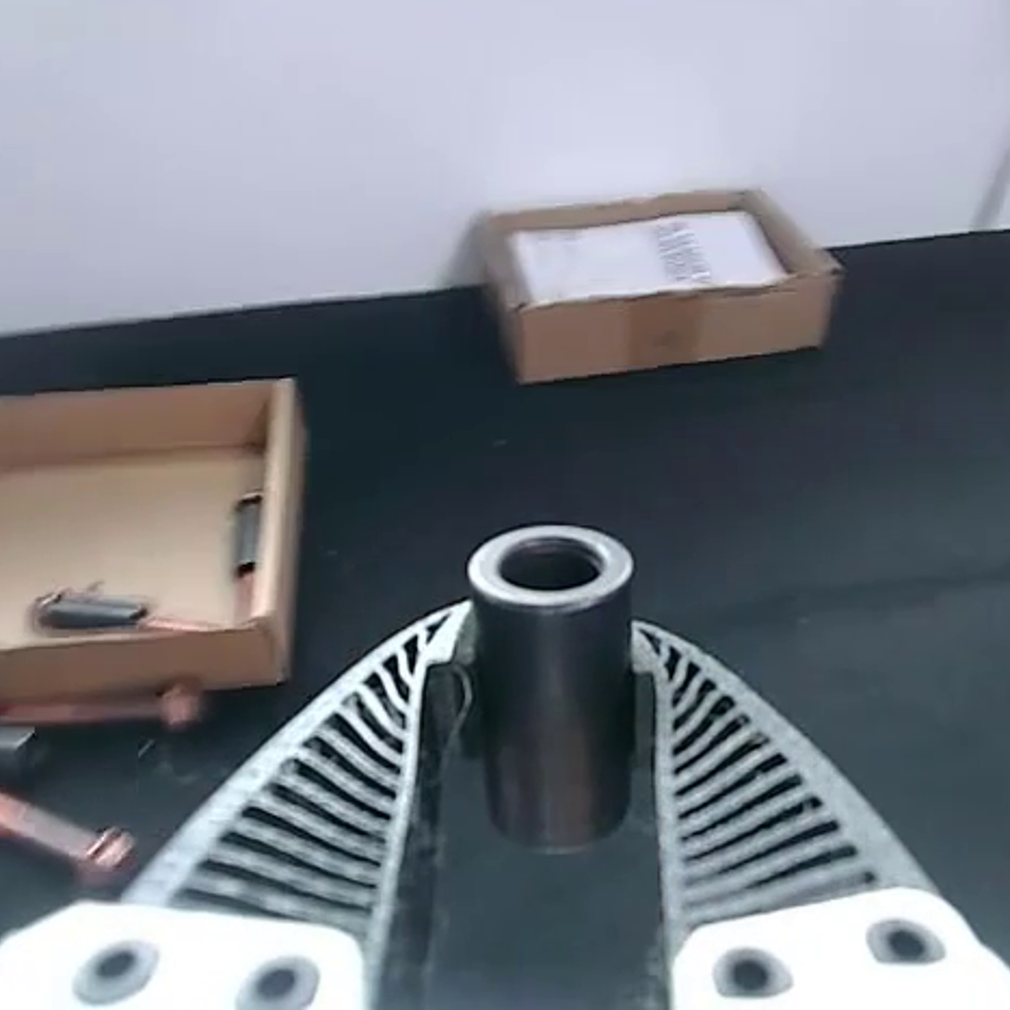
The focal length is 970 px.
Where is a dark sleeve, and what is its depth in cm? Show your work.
Pixel: (548, 716)
Edge pixels: (549, 526), (554, 850)
Apparent span = √((554 − 549)² + (850 − 526)²) = 324 px
Real span ≈ 4.2 cm
Depth = focal length × real span ÷ apparent span = 970 × 4.2 ÷ 324 = 12.6 cm
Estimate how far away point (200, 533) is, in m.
0.446
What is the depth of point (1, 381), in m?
0.530
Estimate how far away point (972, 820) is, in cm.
35.1
